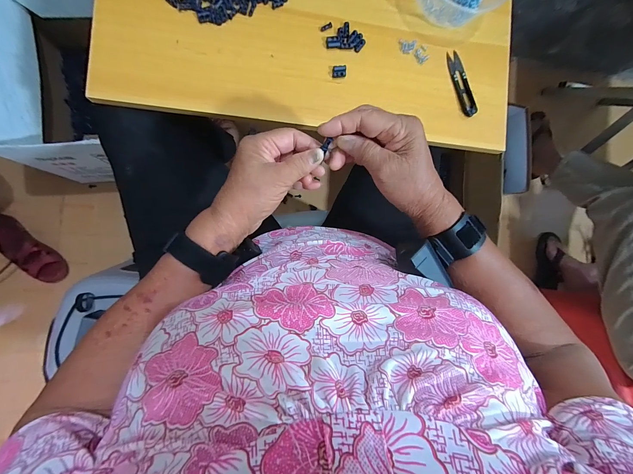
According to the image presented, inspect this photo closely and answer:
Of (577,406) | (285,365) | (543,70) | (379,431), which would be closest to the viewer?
(379,431)

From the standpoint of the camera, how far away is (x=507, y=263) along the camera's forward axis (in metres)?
0.274

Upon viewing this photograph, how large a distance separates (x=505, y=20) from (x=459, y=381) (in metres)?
0.537

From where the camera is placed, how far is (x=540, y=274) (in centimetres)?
99.3

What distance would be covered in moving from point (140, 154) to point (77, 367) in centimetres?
26.7

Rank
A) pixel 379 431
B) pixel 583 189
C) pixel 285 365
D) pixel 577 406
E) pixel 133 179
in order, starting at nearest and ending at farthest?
pixel 379 431 → pixel 285 365 → pixel 577 406 → pixel 133 179 → pixel 583 189

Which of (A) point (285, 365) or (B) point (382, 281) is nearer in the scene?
(A) point (285, 365)

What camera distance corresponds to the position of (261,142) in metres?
0.262

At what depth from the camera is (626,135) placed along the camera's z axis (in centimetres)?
107.3

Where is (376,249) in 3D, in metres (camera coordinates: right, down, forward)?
(0.071, 0.016, 0.325)

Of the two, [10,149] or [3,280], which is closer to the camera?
[10,149]

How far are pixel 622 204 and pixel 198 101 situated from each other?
0.895m

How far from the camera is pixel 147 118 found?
37.0cm

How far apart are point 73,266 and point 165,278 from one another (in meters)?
0.798

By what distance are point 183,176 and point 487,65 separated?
48.9 cm

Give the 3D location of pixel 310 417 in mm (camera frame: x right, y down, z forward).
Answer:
(-3, 98, 147)

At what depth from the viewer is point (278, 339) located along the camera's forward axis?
0.181m

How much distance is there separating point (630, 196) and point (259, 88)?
81.9cm

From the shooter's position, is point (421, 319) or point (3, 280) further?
point (3, 280)

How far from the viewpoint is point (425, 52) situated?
1.328ft

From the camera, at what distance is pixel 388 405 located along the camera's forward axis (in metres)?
0.157

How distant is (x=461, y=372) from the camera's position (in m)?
0.173

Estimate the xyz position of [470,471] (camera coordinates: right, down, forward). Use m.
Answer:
(0.077, 0.118, 0.136)
